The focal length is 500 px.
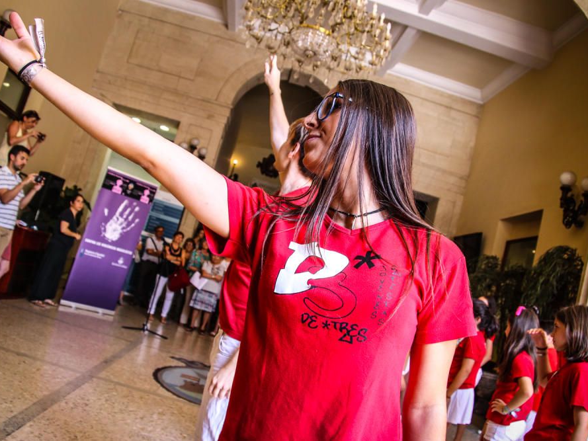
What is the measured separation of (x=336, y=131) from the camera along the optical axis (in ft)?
3.56

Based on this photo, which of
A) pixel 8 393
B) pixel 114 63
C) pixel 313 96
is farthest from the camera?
pixel 313 96

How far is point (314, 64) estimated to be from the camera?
686 cm

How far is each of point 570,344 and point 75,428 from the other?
275cm

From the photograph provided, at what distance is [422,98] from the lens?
11248mm

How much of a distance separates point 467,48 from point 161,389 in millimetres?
8741

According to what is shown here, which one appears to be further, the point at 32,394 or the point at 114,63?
the point at 114,63

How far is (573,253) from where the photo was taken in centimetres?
623

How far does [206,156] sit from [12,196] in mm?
5578

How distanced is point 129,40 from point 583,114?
8790mm

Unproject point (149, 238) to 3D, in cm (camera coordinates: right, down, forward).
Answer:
(-274, 34, 955)

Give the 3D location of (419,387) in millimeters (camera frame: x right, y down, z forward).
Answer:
(259, 345, 1044)

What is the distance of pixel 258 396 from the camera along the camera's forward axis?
0.96 m

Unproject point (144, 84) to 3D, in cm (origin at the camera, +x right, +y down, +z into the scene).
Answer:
(-318, -290, 1068)

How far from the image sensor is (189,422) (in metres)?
3.46

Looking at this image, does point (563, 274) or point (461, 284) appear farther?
point (563, 274)

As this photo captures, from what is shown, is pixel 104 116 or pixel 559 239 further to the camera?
pixel 559 239

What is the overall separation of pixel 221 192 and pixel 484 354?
163 inches

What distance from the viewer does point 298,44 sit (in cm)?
664

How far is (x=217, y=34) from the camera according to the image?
10.9m

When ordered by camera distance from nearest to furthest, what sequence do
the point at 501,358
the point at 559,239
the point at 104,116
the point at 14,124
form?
the point at 104,116
the point at 501,358
the point at 14,124
the point at 559,239

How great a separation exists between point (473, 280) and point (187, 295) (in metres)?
4.78

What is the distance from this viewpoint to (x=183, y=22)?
1087 centimetres
